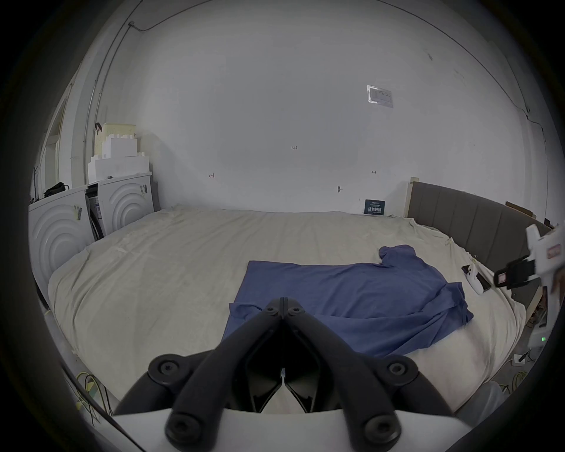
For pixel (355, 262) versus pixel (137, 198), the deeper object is pixel (137, 198).
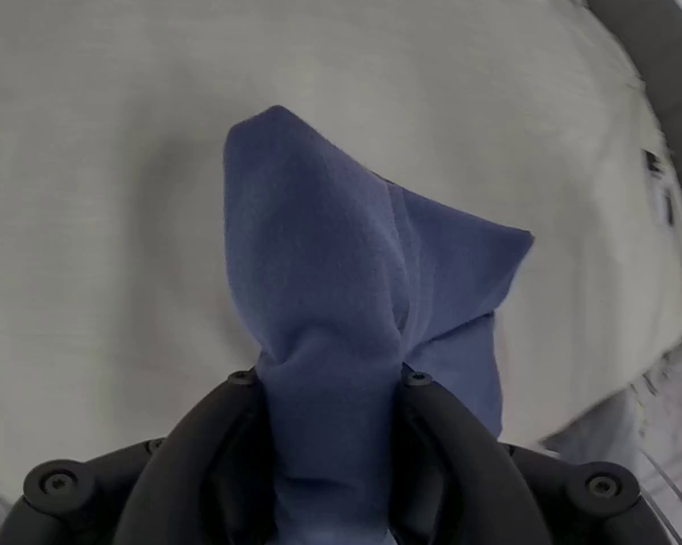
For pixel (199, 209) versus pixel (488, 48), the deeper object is pixel (488, 48).
